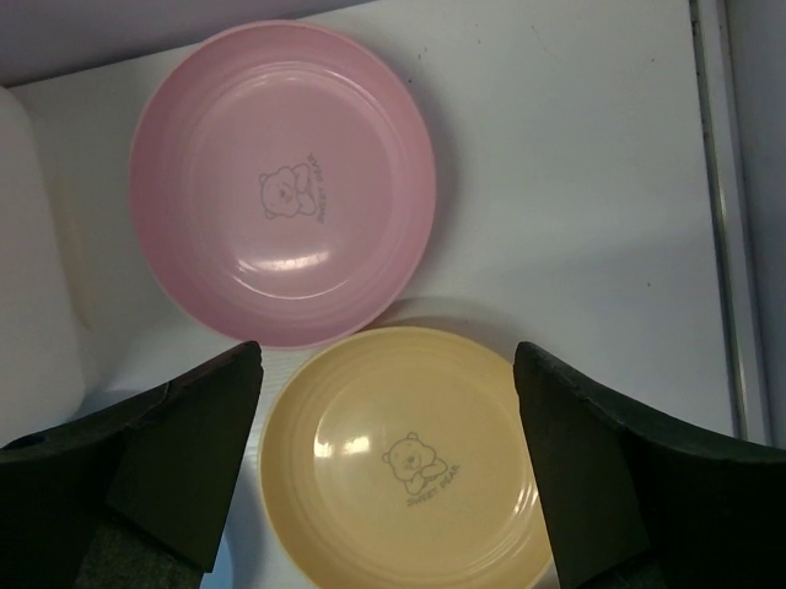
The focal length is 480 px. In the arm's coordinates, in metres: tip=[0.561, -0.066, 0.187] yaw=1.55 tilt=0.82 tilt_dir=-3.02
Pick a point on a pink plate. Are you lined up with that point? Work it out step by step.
Pink plate: at (285, 190)
Spot straight below the gripper: (435, 303)
Error right in the image ≈ -0.099 m
Error up in the image ≈ 0.073 m
Image right, in the arm's axes = (cos(yaw), sin(yaw)) = (cos(1.55), sin(1.55)) = (0.021, 1.000)
Image up, in the arm's axes = (-sin(yaw), cos(yaw)) = (-1.000, 0.021)
Move = error right × image right + error up × image up = -0.099 × (0.021, 1.000) + 0.073 × (-1.000, 0.021) = (-0.075, -0.097) m
New position = tip + move = (0.561, -0.066) + (-0.075, -0.097) = (0.486, -0.163) m
Length of the move = √((-0.075)² + (-0.097)²) = 0.123 m
Lined up (within 0.02 m)? 0.123 ≥ 0.02, so no
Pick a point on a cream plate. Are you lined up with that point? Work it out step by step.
Cream plate: at (397, 469)
Spot straight below the gripper: (435, 303)
Error right in the image ≈ -0.025 m
Error up in the image ≈ -0.113 m
Image right, in the arm's axes = (cos(yaw), sin(yaw)) = (cos(1.55), sin(1.55)) = (0.021, 1.000)
Image up, in the arm's axes = (-sin(yaw), cos(yaw)) = (-1.000, 0.021)
Move = error right × image right + error up × image up = -0.025 × (0.021, 1.000) + (-0.113) × (-1.000, 0.021) = (0.112, -0.027) m
New position = tip + move = (0.561, -0.066) + (0.112, -0.027) = (0.673, -0.093) m
Length of the move = √(0.112² + (-0.027)²) = 0.115 m
Lined up (within 0.02 m)? 0.115 ≥ 0.02, so no
